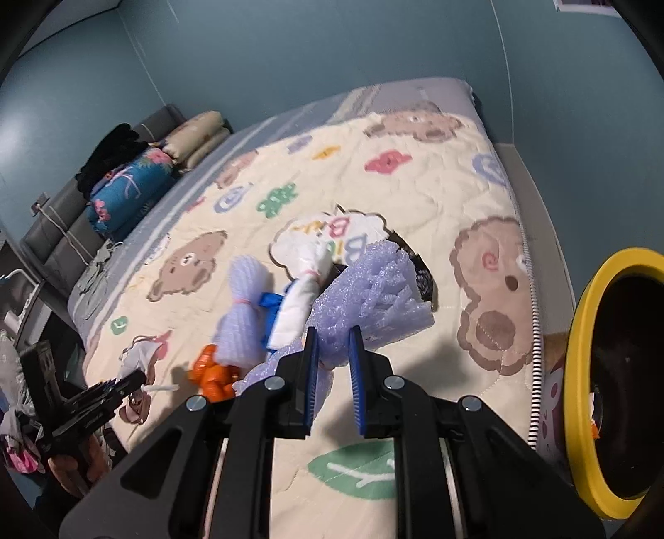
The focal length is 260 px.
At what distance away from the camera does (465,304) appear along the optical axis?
21.0 centimetres

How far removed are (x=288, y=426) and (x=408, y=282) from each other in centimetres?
8.2

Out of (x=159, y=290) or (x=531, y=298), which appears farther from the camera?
(x=159, y=290)

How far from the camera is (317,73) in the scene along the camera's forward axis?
1.295m

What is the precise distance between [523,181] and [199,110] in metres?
2.470

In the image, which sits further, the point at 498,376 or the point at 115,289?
the point at 115,289

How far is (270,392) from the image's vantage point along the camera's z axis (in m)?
0.072

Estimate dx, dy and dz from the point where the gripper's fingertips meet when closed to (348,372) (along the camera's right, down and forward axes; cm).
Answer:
(1.2, 5.6, 8.6)

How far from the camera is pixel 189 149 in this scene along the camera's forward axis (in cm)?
142.8

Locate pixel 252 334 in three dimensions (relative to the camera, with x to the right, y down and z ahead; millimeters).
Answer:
(-87, 71, 260)

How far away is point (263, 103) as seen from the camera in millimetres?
1570

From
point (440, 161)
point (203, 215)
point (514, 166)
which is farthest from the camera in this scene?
point (514, 166)

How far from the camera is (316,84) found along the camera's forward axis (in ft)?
4.473

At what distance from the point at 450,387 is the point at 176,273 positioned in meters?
0.543

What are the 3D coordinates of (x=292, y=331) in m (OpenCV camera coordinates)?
(-0.035, 0.054, 0.211)

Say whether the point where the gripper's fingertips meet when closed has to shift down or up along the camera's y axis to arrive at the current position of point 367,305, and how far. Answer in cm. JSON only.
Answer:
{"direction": "up", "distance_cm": 2.0}

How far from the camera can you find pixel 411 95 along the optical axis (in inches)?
33.59

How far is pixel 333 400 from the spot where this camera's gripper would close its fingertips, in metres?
0.106

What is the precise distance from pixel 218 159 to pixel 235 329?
4.402ft

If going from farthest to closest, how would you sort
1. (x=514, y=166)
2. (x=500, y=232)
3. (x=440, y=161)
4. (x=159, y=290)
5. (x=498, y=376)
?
(x=514, y=166) → (x=159, y=290) → (x=440, y=161) → (x=500, y=232) → (x=498, y=376)

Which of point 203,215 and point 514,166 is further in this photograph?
point 514,166

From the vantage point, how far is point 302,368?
86 mm

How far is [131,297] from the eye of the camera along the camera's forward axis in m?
0.492

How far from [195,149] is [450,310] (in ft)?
6.267

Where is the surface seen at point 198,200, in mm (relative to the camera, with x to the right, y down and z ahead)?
(-449, -229, 742)

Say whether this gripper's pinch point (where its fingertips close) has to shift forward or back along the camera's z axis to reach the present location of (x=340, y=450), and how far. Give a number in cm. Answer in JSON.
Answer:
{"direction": "forward", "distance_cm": 3.9}

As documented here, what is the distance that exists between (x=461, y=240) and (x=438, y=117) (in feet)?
1.352
